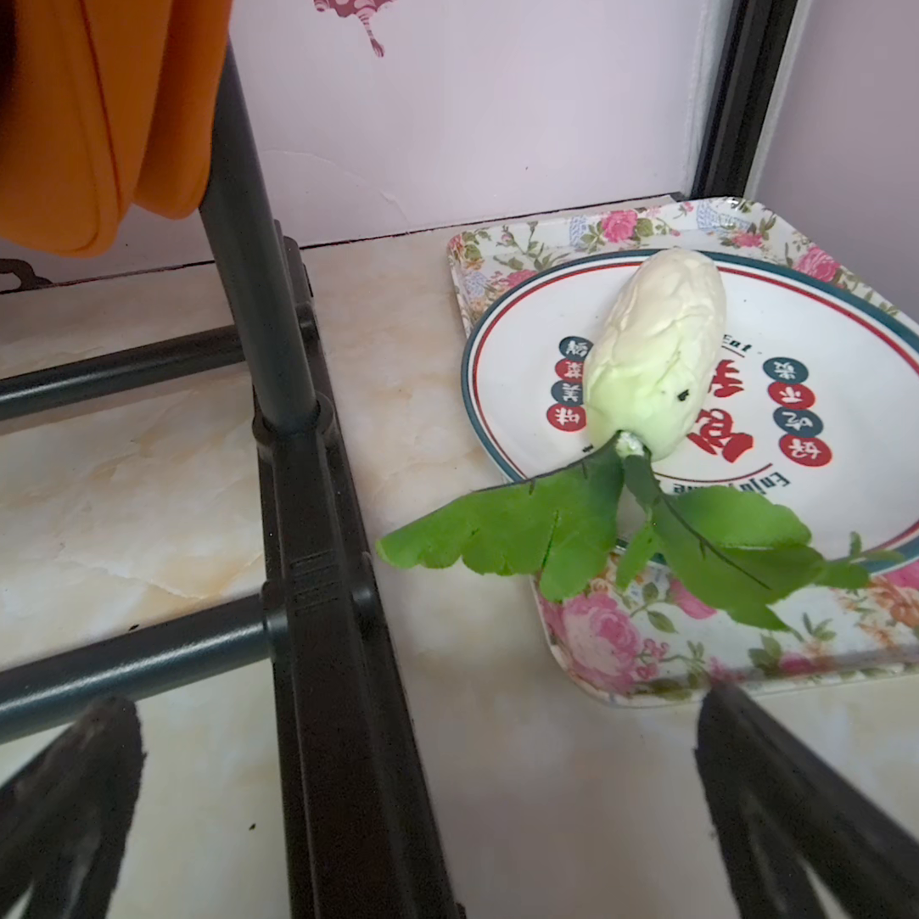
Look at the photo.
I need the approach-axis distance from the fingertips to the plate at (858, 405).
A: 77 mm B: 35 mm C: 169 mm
C

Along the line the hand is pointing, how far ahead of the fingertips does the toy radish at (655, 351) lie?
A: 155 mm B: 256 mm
A

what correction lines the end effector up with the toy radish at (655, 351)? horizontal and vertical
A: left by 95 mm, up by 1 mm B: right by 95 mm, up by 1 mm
B

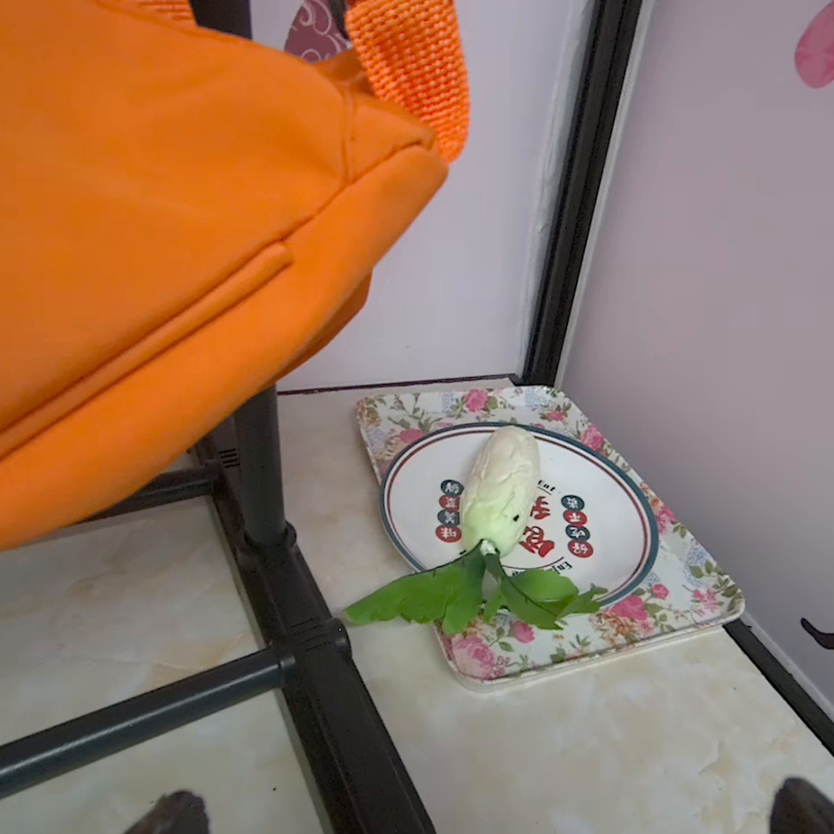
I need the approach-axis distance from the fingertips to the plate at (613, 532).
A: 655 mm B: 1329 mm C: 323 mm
C

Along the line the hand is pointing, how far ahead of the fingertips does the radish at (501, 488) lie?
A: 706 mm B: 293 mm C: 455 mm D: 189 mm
B

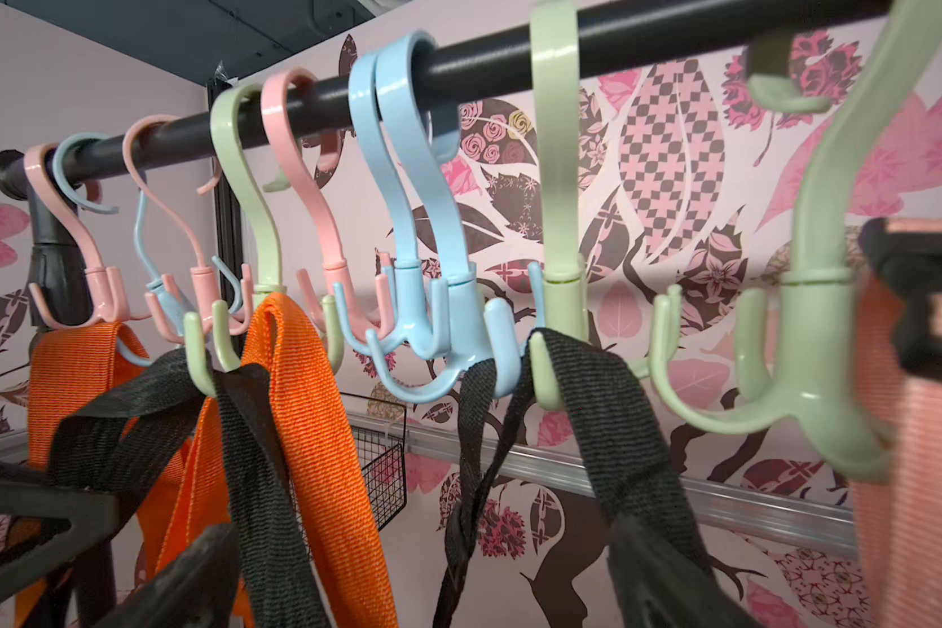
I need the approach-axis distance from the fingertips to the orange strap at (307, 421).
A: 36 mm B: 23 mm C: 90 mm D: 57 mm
D

